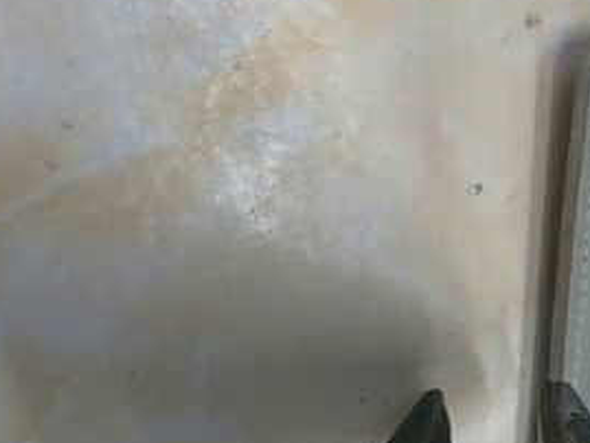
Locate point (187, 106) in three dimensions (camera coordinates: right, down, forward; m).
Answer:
(-0.012, -0.013, 0.119)

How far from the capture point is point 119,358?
0.405ft

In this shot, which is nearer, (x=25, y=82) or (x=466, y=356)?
(x=25, y=82)

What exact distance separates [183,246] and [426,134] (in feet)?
0.124

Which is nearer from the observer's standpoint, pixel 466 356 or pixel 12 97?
pixel 12 97

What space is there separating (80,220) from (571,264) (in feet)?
0.247

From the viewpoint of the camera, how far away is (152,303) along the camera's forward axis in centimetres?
12.4

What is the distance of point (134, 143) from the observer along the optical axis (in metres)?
0.117

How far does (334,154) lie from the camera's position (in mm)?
130

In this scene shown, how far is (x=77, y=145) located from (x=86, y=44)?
0.037ft

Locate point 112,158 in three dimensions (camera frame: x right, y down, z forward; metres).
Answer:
(-0.020, -0.007, 0.117)

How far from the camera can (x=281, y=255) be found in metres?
0.130

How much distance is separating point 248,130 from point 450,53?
32 millimetres

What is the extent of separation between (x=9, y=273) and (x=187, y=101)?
2.8 centimetres

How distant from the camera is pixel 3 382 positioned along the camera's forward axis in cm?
11.8

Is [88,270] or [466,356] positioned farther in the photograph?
[466,356]

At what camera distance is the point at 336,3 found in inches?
4.87

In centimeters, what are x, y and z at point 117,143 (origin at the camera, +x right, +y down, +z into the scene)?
(-2.0, -0.9, 11.6)

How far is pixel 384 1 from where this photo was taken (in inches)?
4.99

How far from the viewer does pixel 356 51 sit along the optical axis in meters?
0.127

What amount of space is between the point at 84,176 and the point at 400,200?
0.044m
